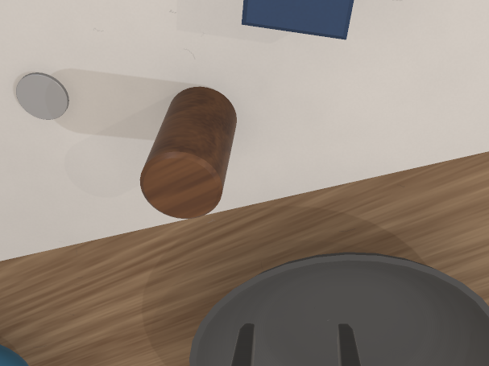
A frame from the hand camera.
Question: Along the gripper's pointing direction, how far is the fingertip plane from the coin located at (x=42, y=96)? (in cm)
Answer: ~13.6 cm

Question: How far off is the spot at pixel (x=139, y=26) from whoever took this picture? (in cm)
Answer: ~20.4 cm

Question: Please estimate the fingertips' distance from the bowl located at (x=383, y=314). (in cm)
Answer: ~19.6 cm

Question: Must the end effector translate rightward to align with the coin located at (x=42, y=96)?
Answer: No

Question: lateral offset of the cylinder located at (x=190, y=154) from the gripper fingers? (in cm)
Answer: 3.3 cm to the left

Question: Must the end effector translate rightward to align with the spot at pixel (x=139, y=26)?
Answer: No

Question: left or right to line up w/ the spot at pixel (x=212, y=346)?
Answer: Left

